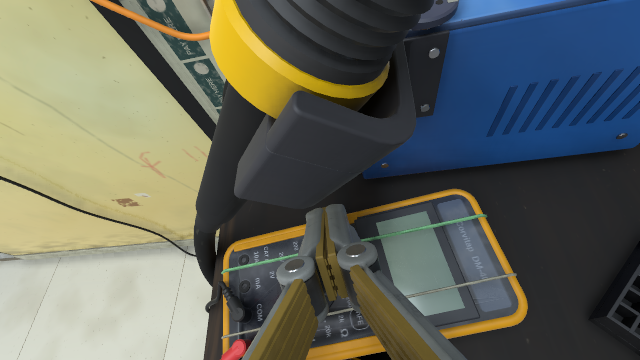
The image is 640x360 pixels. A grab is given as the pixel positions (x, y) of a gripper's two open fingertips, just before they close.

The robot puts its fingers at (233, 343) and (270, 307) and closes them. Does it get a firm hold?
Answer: No

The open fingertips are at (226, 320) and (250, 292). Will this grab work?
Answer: Yes

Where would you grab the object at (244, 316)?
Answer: [[218, 321], [252, 283]]

